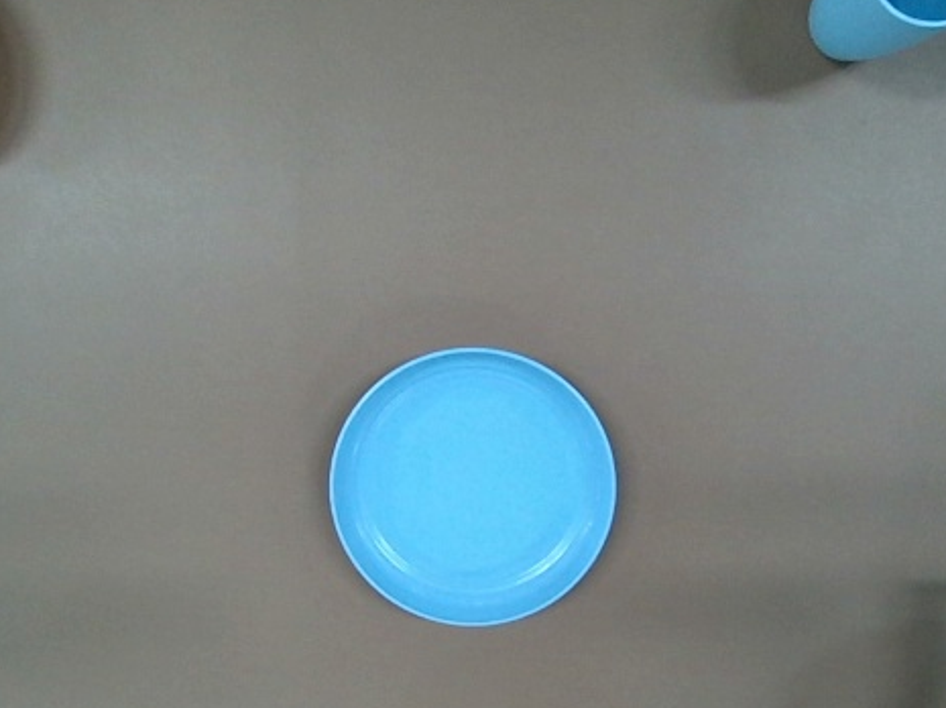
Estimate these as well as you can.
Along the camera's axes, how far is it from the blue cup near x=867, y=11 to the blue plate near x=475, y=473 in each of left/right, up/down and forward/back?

212 mm to the left / 255 mm down / 137 mm forward

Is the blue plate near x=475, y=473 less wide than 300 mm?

yes

